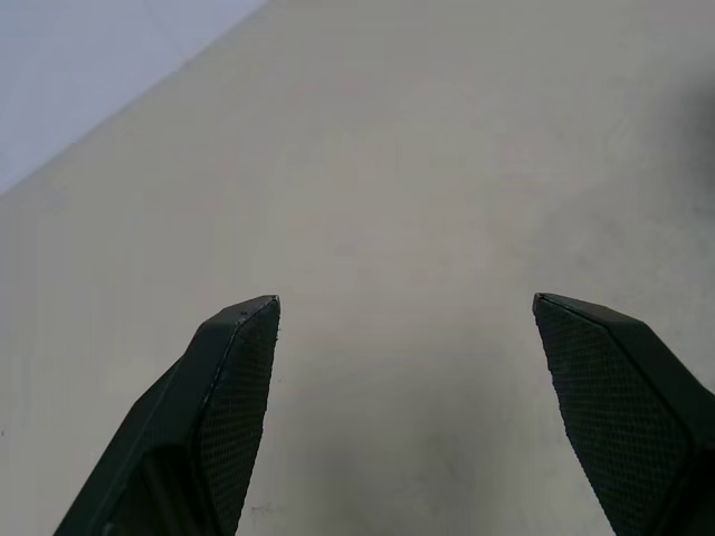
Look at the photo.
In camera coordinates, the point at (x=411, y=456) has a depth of 5.9 inches.
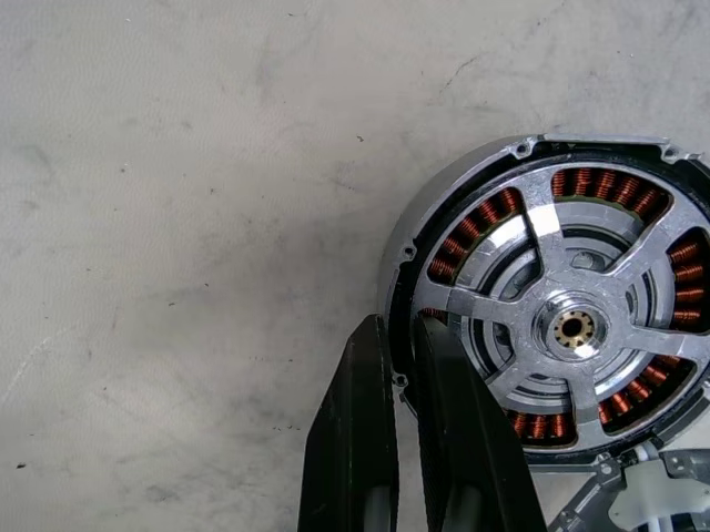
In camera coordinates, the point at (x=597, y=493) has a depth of 4.0 inches.
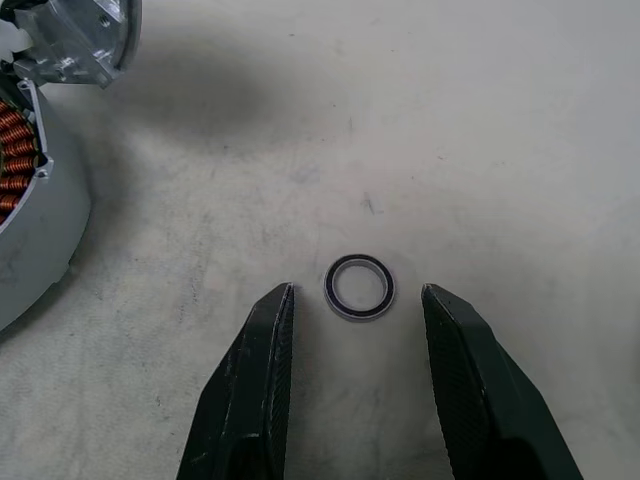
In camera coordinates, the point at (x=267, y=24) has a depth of 6.5 inches.
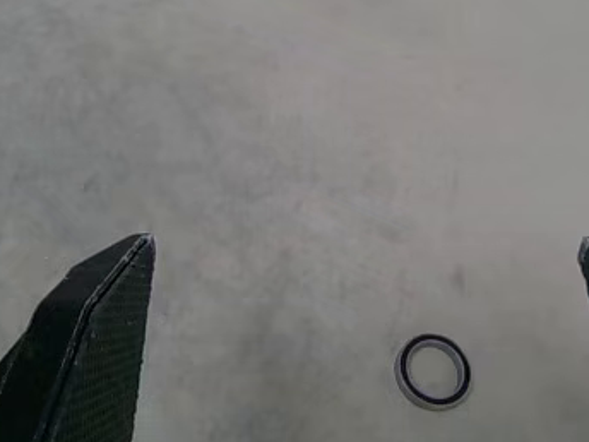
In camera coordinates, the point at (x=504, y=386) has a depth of 6.6 inches.
